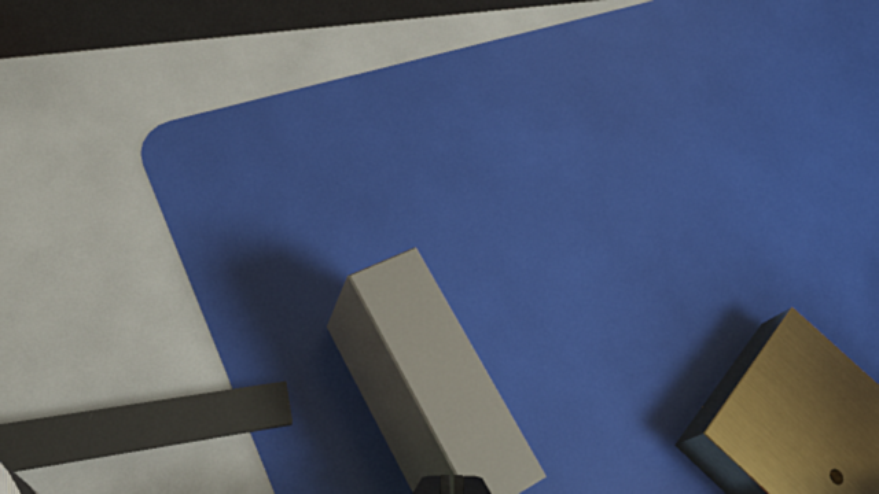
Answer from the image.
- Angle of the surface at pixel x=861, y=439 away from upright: 90 degrees
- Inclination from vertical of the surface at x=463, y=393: 90 degrees
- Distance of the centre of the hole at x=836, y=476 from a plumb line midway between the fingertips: 8.1 inches
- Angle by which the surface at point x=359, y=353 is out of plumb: 0 degrees
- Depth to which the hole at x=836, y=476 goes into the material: 0.3 inches
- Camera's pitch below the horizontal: 61 degrees
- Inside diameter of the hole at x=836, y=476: 0.3 inches
